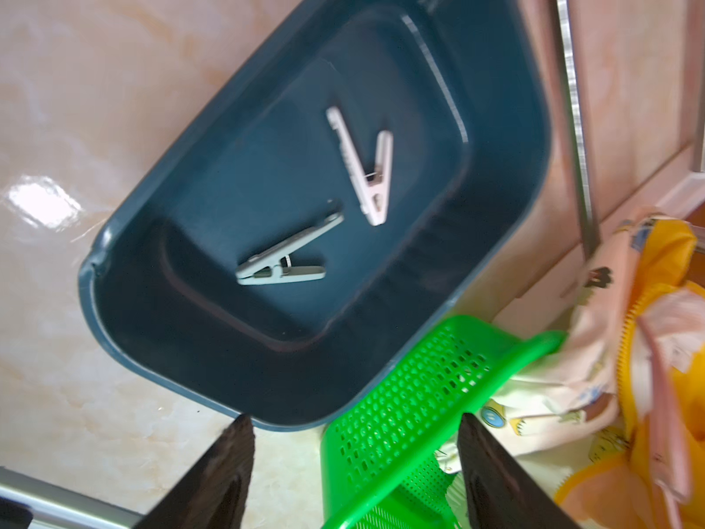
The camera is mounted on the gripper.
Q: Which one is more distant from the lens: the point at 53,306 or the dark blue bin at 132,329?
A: the point at 53,306
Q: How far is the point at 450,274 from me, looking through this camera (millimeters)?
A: 201 millimeters
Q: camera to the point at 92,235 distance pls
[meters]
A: 0.168 meters
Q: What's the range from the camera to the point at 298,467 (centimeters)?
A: 29.6 centimeters
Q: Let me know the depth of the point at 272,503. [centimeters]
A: 30.2 centimeters
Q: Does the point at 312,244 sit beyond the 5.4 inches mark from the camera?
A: yes
